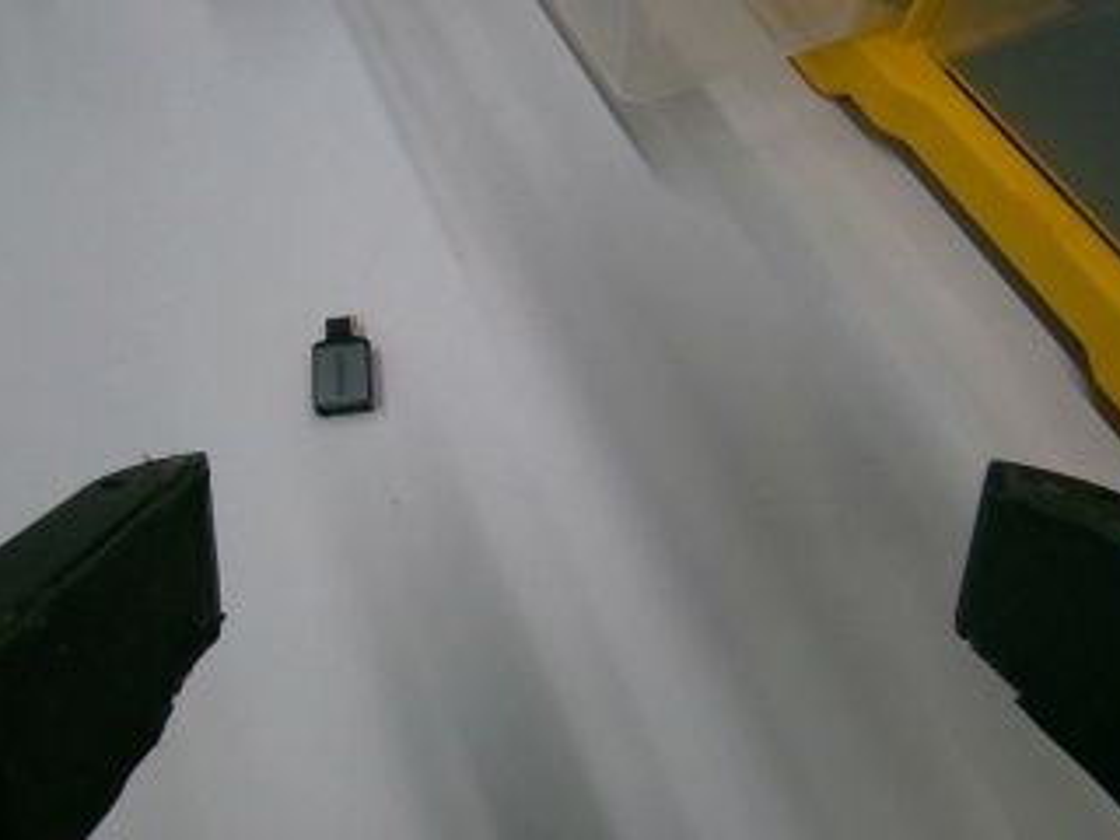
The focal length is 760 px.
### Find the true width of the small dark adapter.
0.014 meters

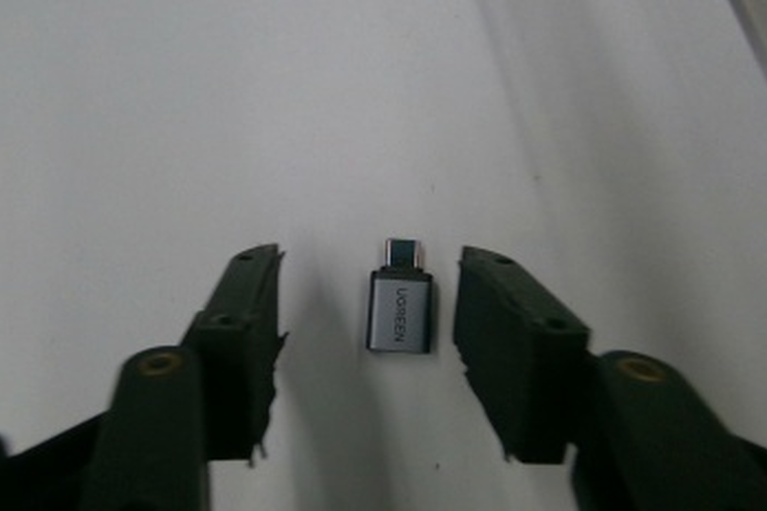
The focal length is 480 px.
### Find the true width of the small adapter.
0.014 meters

